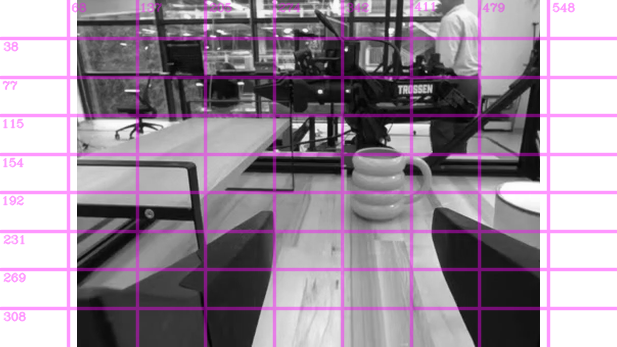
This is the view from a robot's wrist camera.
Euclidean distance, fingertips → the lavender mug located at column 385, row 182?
42.3 centimetres.
